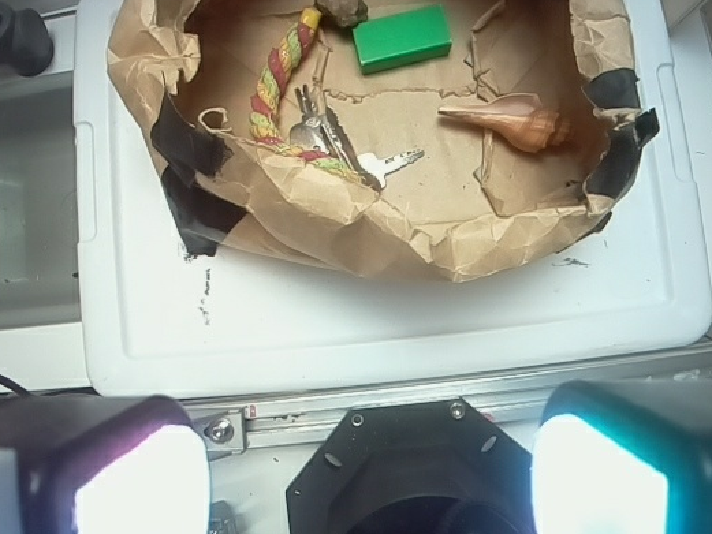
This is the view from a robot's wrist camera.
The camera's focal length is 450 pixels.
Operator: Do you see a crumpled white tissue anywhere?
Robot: No.
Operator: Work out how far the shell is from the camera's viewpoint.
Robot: 285 mm.
